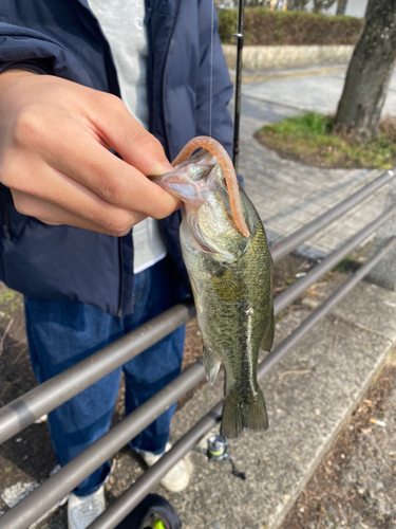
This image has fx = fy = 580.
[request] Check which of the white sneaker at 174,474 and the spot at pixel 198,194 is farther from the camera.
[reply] The white sneaker at 174,474.
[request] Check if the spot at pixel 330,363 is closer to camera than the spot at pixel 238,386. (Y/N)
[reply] N.
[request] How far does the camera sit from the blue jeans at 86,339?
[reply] 1.68 meters.
